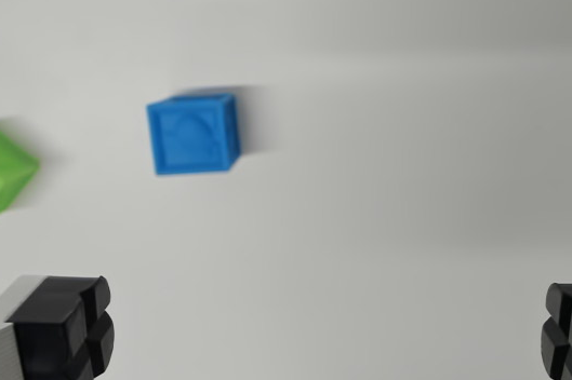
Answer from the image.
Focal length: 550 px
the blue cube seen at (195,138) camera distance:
40.0 centimetres
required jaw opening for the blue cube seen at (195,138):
6.3 centimetres
